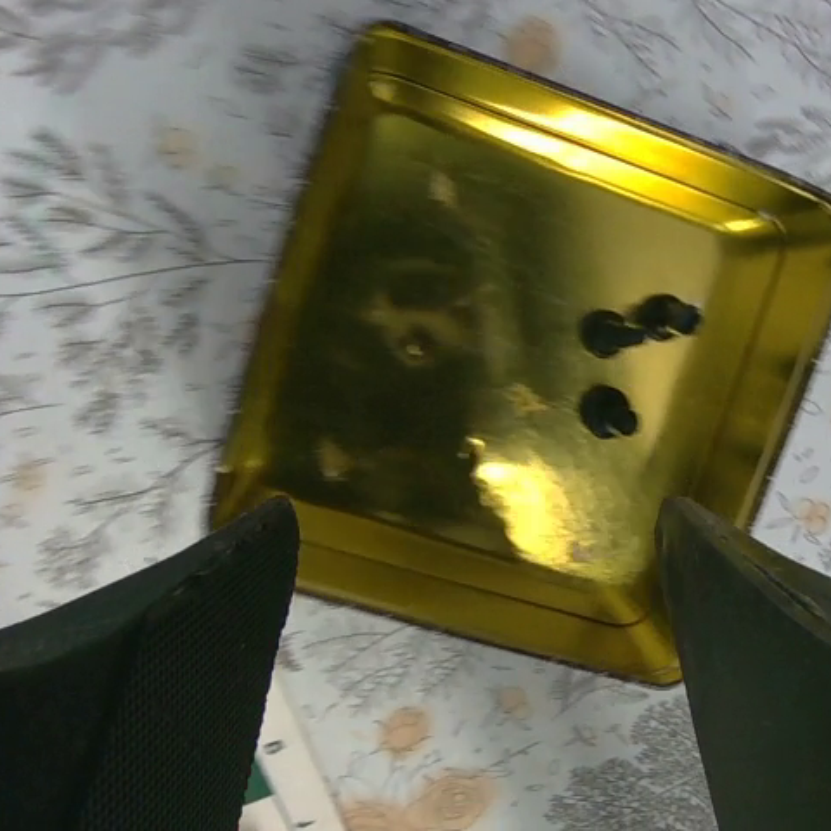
Along the gripper's forward direction, how far do the fingertips have left to the gold tin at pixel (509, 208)?
A. 15.0 cm B. 4.2 cm C. 2.2 cm D. 7.9 cm
Answer: A
Tell me the sideways distance I'd have to cover to line up with the gold tin.
Answer: 1.0 cm right.
